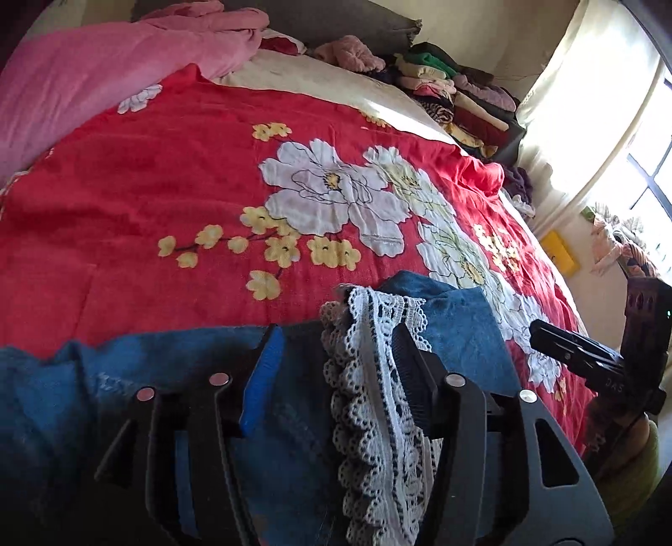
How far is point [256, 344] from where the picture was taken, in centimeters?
approximately 12.7 cm

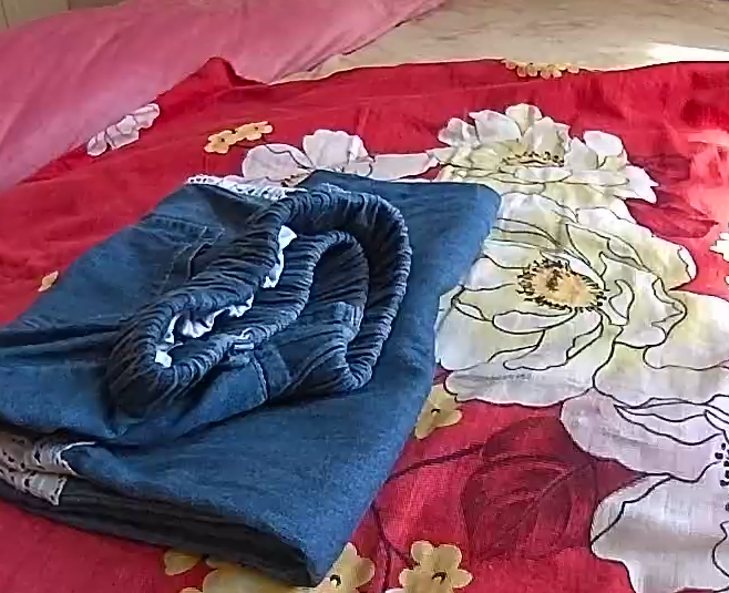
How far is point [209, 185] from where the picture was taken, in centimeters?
approximately 35.3 cm

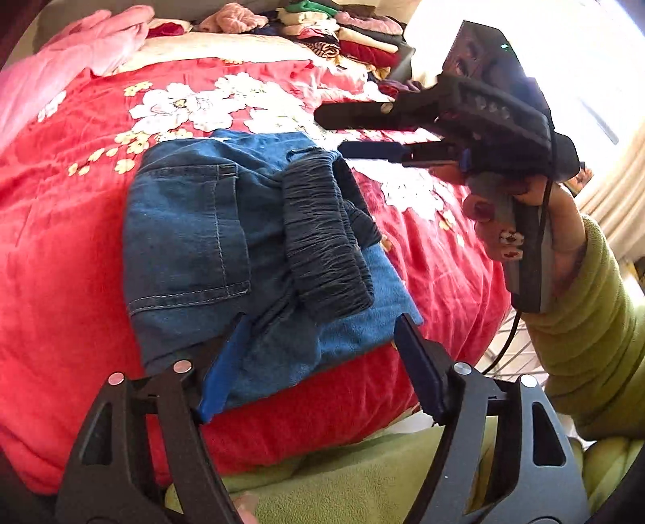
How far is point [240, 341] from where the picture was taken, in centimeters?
approximately 10.6 cm

